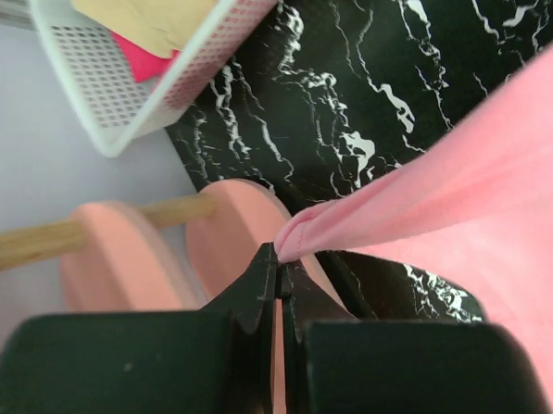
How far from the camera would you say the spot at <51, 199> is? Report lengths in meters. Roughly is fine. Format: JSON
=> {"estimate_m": 0.41}
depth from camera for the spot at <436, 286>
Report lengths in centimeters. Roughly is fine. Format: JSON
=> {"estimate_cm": 34}
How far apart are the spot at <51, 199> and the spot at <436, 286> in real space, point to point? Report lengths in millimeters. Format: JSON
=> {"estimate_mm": 425}
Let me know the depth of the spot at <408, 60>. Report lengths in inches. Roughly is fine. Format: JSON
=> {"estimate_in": 13}
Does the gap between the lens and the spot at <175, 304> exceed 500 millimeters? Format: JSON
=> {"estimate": false}
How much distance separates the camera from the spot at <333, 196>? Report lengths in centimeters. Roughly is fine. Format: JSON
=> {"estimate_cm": 39}
